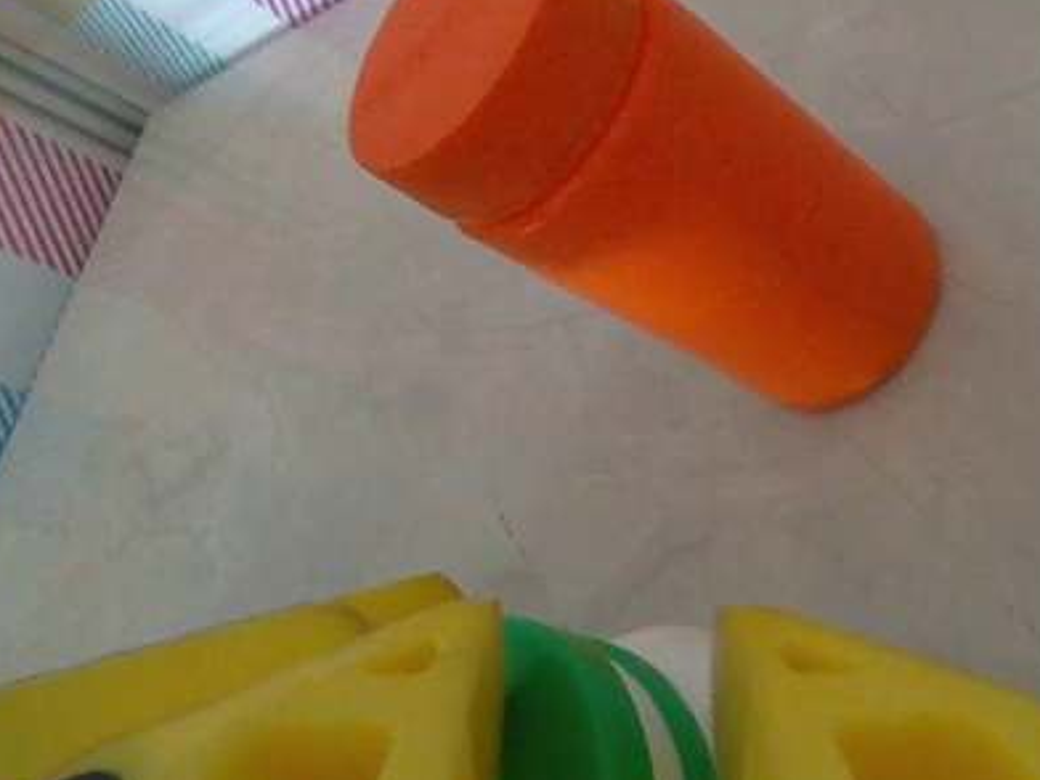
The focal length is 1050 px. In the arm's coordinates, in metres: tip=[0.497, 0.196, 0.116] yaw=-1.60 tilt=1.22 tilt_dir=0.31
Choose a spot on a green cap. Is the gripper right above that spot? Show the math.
Green cap: at (563, 746)
Where the gripper would land: (614, 662)
Gap right in the image ≈ 0.000 m
Gap up in the image ≈ -0.008 m
Image right, in the arm's axes = (cos(yaw), sin(yaw)) = (cos(-1.60), sin(-1.60)) = (-0.029, -1.000)
Image up, in the arm's axes = (-sin(yaw), cos(yaw)) = (1.000, -0.029)
Move = gap right × image right + gap up × image up = 0.000 × (-0.029, -1.000) + (-0.008) × (1.000, -0.029) = (-0.008, 0.000) m
Goal = tip + move = (0.497, 0.196) + (-0.008, 0.000) = (0.489, 0.196) m
Distance to move = √((-0.008)² + 0.000²) = 0.008 m
Lined up (within 0.02 m)? 0.008 < 0.02, so yes
